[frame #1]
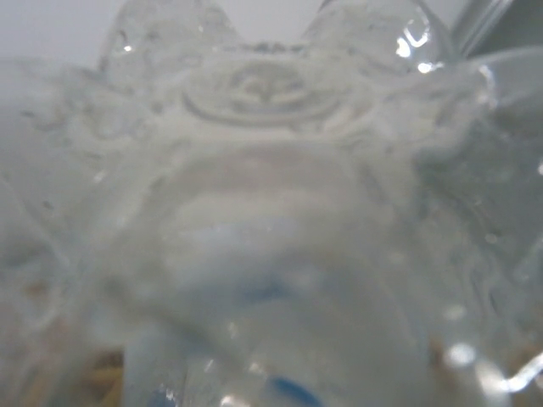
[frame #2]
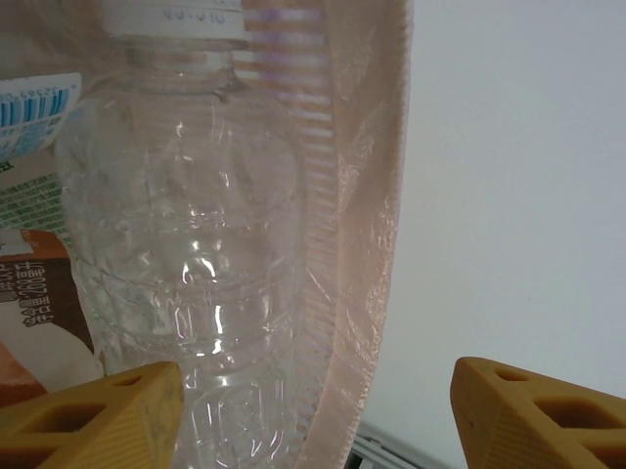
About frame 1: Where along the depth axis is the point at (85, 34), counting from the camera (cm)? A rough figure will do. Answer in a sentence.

Judging by eye, the point at (85, 34) is 45cm from the camera.

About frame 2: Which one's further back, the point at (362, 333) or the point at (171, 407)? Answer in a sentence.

Of the point at (362, 333) and the point at (171, 407), the one with the larger depth is the point at (362, 333).

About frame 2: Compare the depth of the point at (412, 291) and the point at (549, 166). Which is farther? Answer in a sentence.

Between the point at (412, 291) and the point at (549, 166), the one lying at greater depth is the point at (412, 291).

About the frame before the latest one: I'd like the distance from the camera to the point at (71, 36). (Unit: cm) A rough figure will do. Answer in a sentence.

From where the picture was taken, the point at (71, 36) is about 44cm away.

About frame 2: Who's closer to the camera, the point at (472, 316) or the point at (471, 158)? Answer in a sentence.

In the comparison between the point at (472, 316) and the point at (471, 158), the closer to the camera is the point at (471, 158).

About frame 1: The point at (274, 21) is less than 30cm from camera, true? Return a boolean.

False

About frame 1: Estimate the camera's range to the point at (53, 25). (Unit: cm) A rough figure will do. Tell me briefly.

The depth at the point at (53, 25) is 43cm.

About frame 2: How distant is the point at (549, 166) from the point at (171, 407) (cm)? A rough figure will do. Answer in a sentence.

The point at (549, 166) lies at a distance from the point at (171, 407) of about 43cm.

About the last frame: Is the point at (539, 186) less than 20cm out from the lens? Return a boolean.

False

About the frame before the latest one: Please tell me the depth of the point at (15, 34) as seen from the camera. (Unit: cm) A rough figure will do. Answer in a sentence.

The range from the camera to the point at (15, 34) is 41cm.

